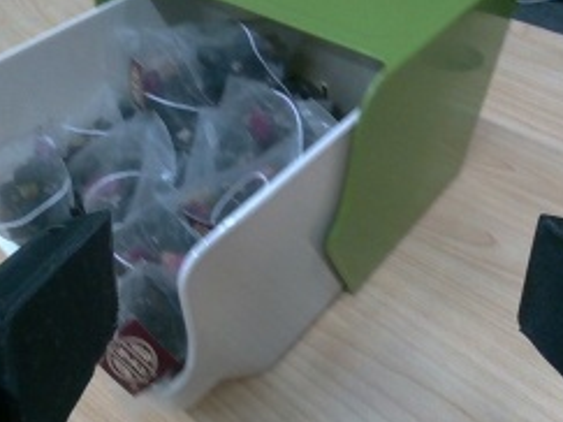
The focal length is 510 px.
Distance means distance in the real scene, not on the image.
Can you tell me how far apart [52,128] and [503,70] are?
1.086 ft

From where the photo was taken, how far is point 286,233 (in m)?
0.165

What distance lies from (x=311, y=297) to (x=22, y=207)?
0.123m

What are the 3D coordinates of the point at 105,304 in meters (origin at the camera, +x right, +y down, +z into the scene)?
(-0.031, 0.016, 0.086)

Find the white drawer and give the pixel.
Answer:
(265,277)

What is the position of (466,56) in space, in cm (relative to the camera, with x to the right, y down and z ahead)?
(7.8, -6.5, 21.4)

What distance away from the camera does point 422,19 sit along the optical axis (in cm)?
18.3

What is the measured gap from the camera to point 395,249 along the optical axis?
0.894ft

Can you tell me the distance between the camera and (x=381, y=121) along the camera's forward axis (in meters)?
0.172

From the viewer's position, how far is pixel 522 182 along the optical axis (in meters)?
0.309

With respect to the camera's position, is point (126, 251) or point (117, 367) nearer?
point (117, 367)

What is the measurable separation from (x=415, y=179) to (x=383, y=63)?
0.297ft

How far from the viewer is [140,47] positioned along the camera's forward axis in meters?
0.228

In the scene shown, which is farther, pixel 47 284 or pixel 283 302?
pixel 283 302

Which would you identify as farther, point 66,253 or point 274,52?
point 274,52

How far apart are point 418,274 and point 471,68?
0.339 ft

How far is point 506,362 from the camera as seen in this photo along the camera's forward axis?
22.8 cm

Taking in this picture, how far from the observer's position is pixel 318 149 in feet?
0.506
